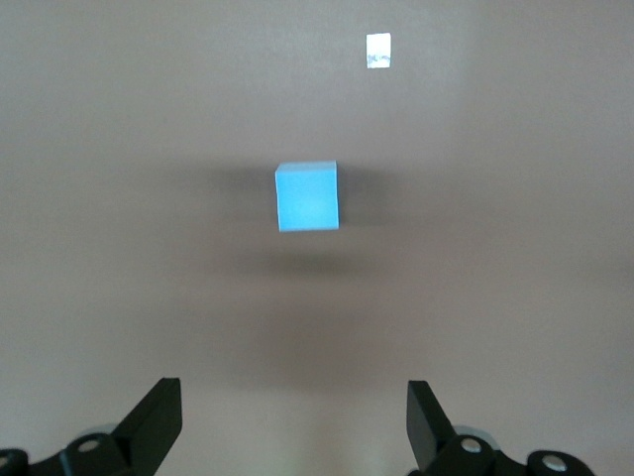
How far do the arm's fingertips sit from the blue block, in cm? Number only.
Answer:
24.1
